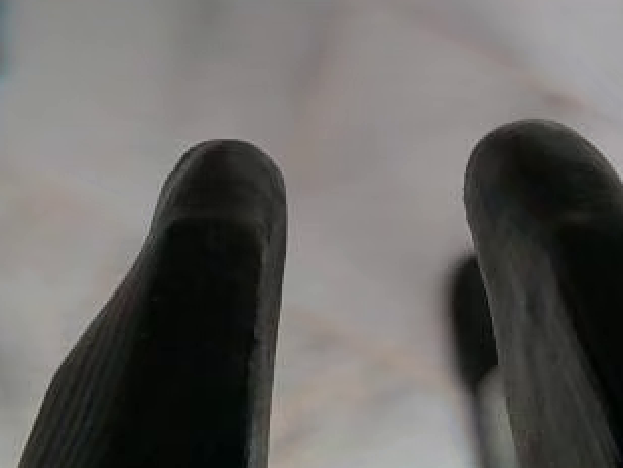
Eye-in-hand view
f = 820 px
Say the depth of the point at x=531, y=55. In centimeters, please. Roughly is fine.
Close to 63 centimeters.
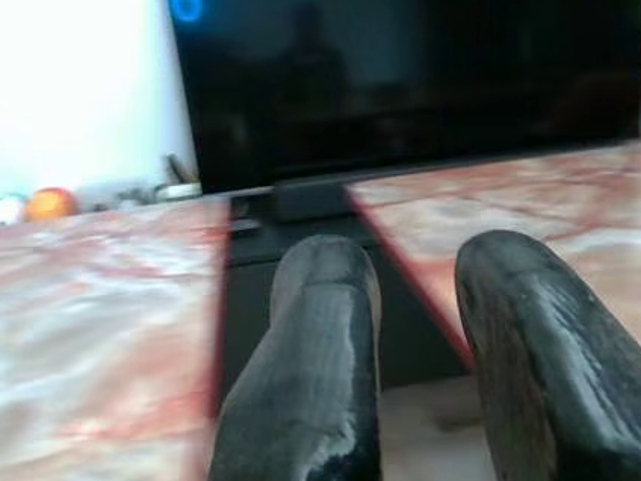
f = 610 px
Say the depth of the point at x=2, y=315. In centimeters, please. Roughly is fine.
Close to 58 centimeters.
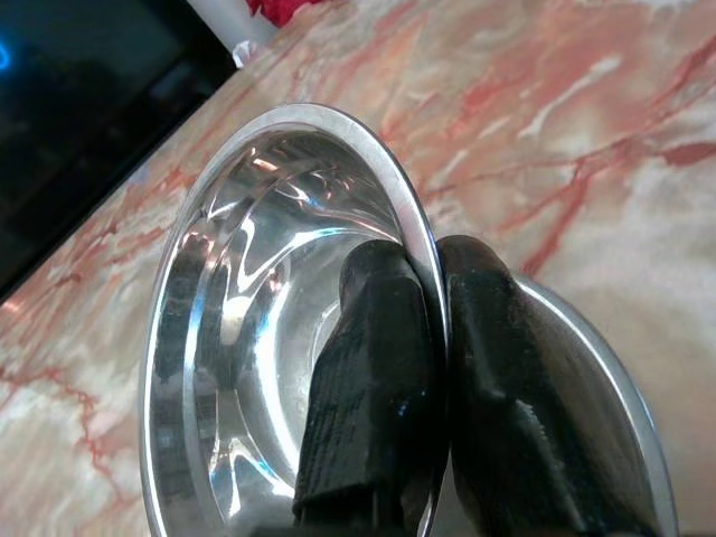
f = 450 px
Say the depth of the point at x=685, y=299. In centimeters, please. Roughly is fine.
Close to 18 centimeters.
